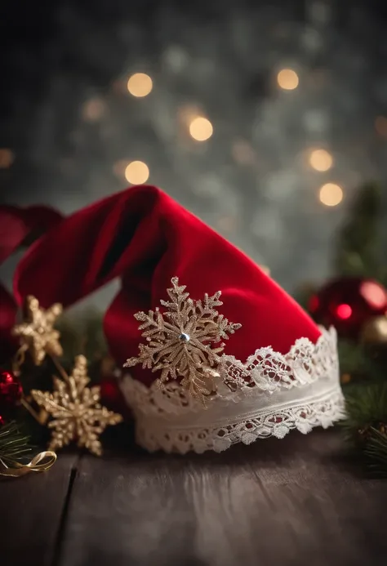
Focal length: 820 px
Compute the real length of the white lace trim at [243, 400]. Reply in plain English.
From one end to the other, the white lace trim at [243, 400] is roughly 25.3 cm.
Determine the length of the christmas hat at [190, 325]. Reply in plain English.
At its longest, the christmas hat at [190, 325] measures roughly 41.3 cm.
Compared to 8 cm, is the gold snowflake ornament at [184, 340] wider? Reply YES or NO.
YES
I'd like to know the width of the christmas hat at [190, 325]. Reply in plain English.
The real-world width of the christmas hat at [190, 325] is close to 23.2 cm.
